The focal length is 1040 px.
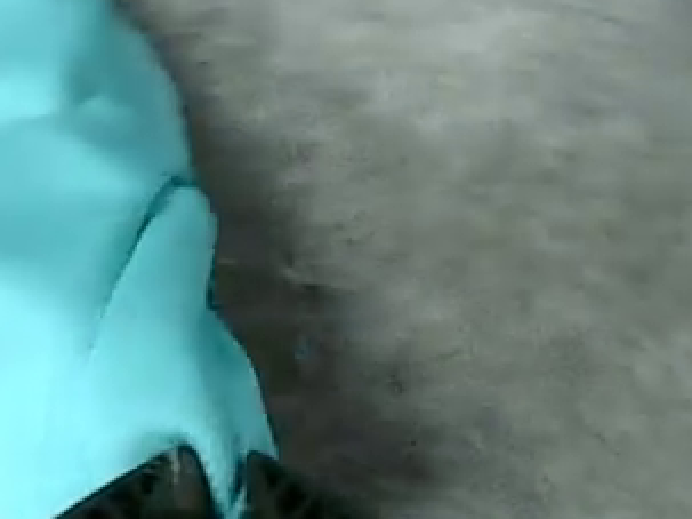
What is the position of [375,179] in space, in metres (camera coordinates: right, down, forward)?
(0.009, -0.023, 0.306)

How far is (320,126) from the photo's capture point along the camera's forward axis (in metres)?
0.31

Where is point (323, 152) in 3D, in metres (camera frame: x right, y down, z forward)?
(-0.007, -0.032, 0.310)

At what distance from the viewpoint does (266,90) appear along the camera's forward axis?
31.7 cm

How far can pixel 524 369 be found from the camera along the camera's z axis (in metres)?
0.29

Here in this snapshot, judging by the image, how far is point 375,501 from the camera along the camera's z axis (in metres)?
0.28

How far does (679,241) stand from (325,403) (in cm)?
10.7

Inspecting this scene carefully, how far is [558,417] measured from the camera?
28.5 cm

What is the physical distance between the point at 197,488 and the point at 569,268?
0.19m

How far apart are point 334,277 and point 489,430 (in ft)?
0.20

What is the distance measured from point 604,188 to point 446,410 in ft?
0.25

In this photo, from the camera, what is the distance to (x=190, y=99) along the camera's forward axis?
1.044 feet

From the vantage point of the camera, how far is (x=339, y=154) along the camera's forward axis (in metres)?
0.31

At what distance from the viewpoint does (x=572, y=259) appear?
296mm

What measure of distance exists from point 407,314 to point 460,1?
3.81 inches

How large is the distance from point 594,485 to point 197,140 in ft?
0.49

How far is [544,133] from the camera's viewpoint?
12.04 inches

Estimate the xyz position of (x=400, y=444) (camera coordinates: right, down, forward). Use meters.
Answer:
(0.015, 0.051, 0.285)
